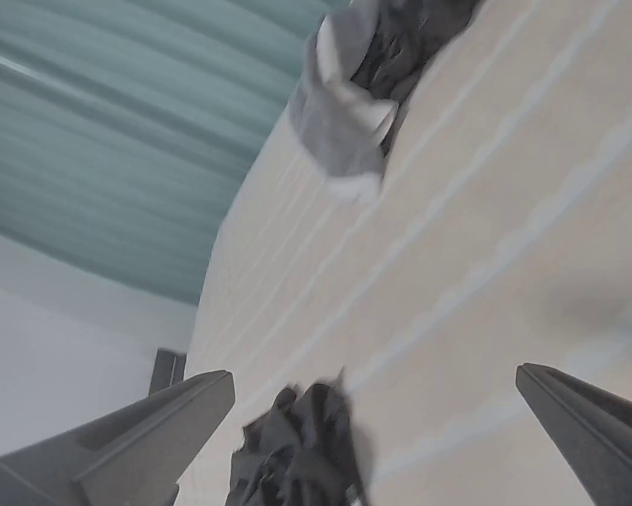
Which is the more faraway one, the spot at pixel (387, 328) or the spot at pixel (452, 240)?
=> spot at pixel (387, 328)
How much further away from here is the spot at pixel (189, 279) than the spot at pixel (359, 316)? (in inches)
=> 89.5
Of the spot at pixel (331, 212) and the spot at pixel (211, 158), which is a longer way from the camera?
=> spot at pixel (211, 158)
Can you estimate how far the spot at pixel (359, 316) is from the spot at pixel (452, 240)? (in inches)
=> 4.7
